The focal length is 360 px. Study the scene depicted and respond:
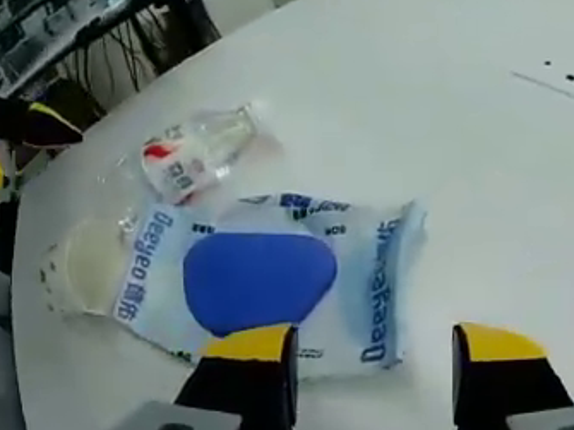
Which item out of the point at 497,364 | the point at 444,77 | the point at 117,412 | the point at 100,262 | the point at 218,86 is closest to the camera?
the point at 497,364

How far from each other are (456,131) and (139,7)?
0.557 meters

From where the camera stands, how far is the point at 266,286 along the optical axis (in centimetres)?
21.8

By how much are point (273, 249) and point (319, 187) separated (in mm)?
65

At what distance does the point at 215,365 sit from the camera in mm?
84

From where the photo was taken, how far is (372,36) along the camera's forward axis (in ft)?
1.297

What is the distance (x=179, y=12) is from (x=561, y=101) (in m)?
0.633

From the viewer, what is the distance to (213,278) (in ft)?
0.772

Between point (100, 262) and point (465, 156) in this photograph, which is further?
point (100, 262)

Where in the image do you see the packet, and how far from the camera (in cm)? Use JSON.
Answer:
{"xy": [261, 278], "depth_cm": 22.3}

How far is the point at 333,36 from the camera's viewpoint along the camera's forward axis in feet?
1.412

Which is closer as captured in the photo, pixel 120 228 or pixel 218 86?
pixel 120 228

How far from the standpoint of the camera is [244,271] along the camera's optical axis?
23.1 centimetres

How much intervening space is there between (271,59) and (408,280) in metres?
0.354

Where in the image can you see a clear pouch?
(216, 139)

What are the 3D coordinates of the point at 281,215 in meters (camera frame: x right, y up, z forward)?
(-0.004, 0.000, 0.256)

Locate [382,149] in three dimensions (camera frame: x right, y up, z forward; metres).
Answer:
(0.074, 0.050, 0.269)

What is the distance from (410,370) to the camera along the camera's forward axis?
0.547 ft

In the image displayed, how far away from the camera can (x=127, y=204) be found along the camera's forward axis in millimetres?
345
